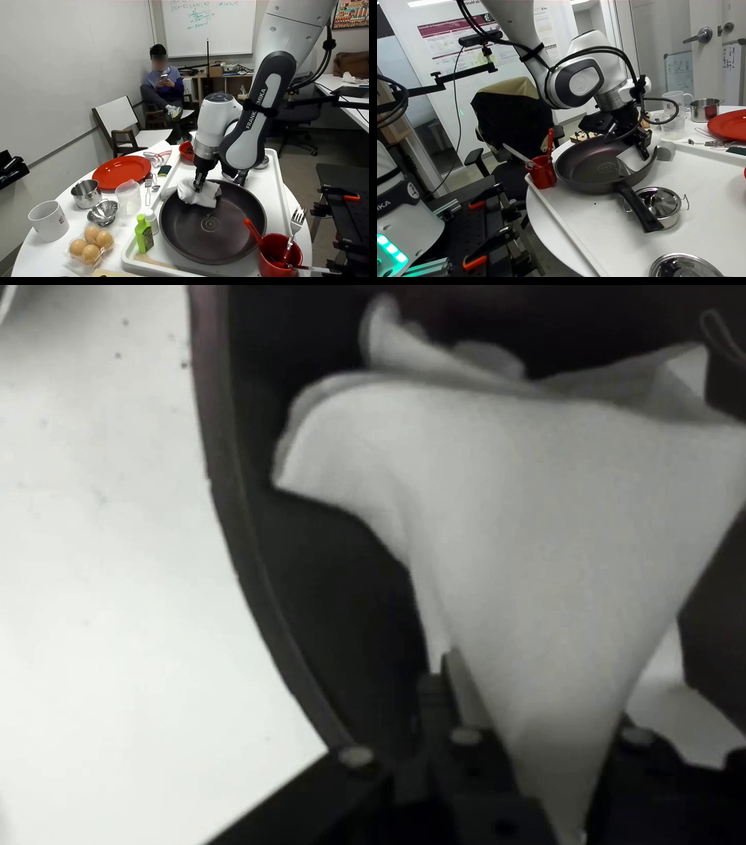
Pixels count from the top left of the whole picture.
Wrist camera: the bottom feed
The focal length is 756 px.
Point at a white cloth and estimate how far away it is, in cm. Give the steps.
Position in the image: (550, 526)
Opposite edges: (283, 434), (674, 622)
Size in pixels = √((674 − 283)² + (622 − 434)²) = 434 px
True size ≈ 8.5 cm
Depth = focal length × true size ÷ size in pixels = 756 × 8.5 ÷ 434 = 14.8 cm
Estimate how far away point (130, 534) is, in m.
0.211
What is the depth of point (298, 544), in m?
0.164
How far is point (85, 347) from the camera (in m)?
0.182
